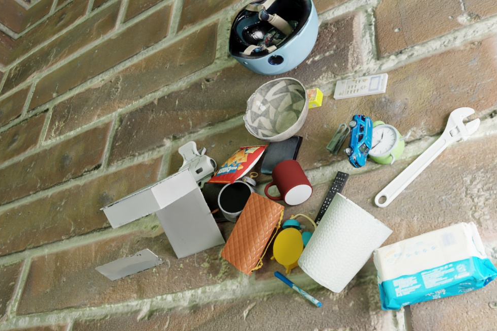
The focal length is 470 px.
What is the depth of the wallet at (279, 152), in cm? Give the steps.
Endpoints: (261, 164), (302, 139)
Real span ≈ 12.2 cm
Span in the image = √((302 − 261)² + (164 − 139)²) = 48 px
Depth = focal length × real span ÷ span in the image = 470 × 12.2 ÷ 48 = 119.5 cm
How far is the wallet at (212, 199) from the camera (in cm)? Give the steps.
Endpoints: (216, 183), (218, 223)
Real span ≈ 10.6 cm
Span in the image = √((218 − 216)² + (223 − 183)²) = 40 px
Depth = focal length × real span ÷ span in the image = 470 × 10.6 ÷ 40 = 124.5 cm
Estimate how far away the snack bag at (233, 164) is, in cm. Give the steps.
Endpoints: (207, 182), (266, 145)
Real span ≈ 18.3 cm
Span in the image = √((266 − 207)² + (182 − 145)²) = 70 px
Depth = focal length × real span ÷ span in the image = 470 × 18.3 ÷ 70 = 122.9 cm
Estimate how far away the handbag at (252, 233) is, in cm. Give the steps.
Endpoints: (269, 199), (237, 269)
Real span ≈ 18.0 cm
Span in the image = √((269 − 237)² + (269 − 199)²) = 77 px
Depth = focal length × real span ÷ span in the image = 470 × 18.0 ÷ 77 = 109.9 cm
